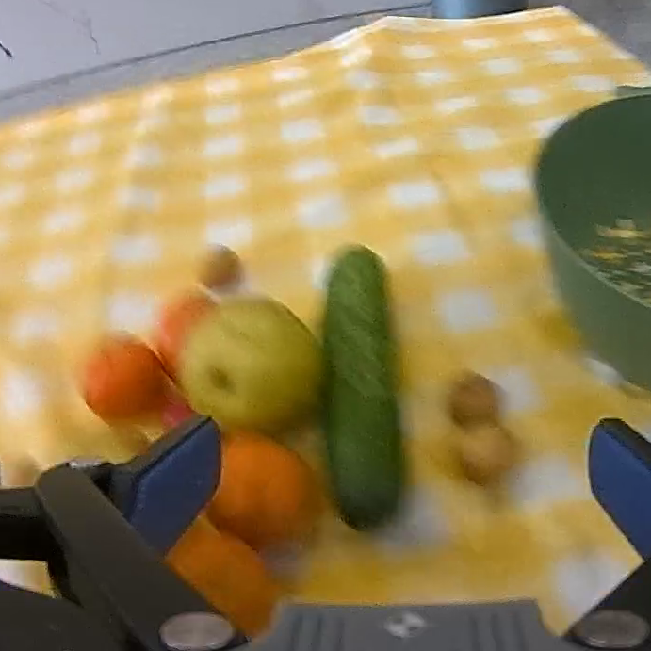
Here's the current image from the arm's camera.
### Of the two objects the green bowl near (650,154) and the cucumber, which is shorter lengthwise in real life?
the cucumber

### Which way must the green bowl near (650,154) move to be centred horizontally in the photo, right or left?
left

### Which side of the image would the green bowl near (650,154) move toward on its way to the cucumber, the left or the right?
left

